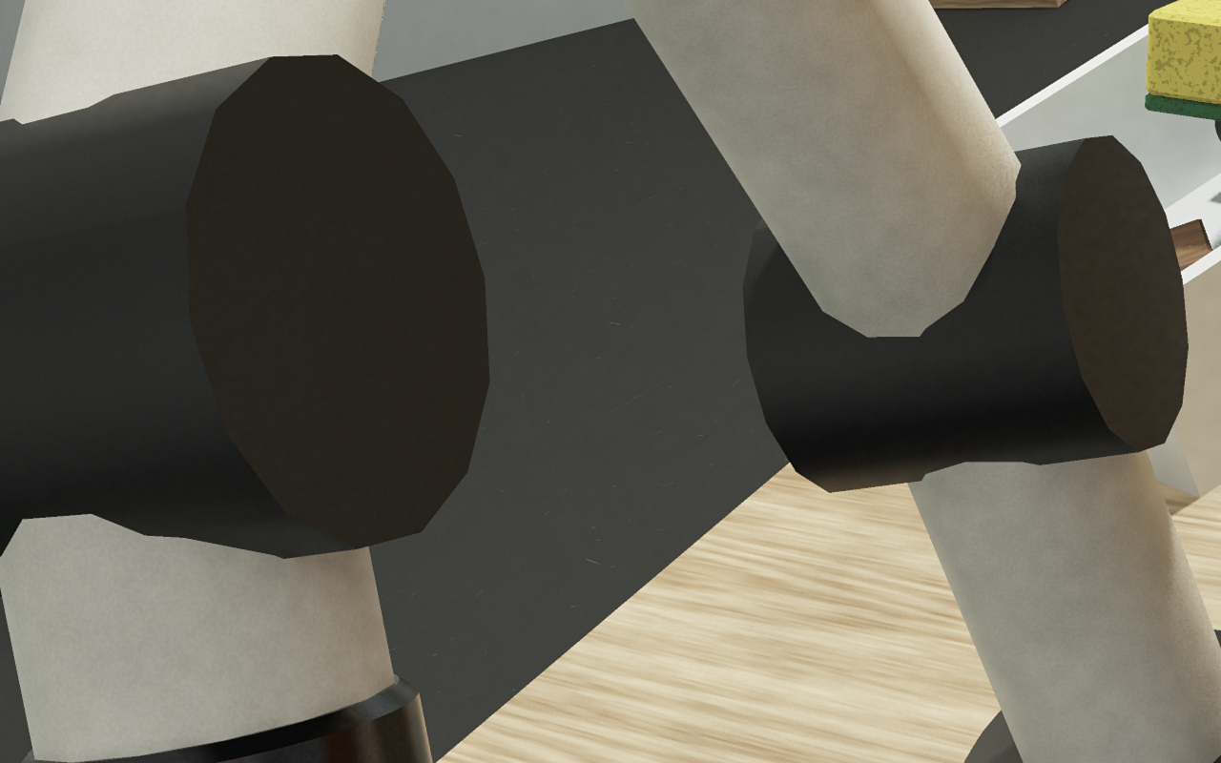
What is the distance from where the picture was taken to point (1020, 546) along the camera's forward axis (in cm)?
86.0

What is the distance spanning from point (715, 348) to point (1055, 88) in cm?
192.2

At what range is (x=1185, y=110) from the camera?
45.79 inches

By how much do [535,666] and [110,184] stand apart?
2.253 metres

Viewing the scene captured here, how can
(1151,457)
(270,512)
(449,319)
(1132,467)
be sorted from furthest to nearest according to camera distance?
(1151,457)
(1132,467)
(449,319)
(270,512)

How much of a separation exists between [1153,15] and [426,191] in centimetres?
64.9

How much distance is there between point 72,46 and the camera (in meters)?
0.557

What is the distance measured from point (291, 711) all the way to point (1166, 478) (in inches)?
24.61

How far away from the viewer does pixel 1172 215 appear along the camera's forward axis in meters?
1.294

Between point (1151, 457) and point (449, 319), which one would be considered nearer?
point (449, 319)

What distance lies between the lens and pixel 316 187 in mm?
536

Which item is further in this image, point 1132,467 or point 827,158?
point 1132,467

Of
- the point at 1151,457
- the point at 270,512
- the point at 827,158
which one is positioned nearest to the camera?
the point at 270,512

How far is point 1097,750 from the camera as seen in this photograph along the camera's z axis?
889mm

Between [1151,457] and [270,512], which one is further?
[1151,457]

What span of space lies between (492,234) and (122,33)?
10.398 ft

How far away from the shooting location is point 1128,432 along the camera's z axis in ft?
2.722

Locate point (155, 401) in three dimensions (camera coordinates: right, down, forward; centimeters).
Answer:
(-7.4, 0.3, 51.1)

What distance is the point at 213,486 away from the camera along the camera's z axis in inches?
20.37

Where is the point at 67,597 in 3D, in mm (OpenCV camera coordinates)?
(-93, 37, 538)

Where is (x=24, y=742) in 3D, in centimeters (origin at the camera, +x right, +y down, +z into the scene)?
(-56.7, 34.9, 302.6)

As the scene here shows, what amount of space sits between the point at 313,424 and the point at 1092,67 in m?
0.797

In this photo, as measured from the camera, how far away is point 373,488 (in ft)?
1.766
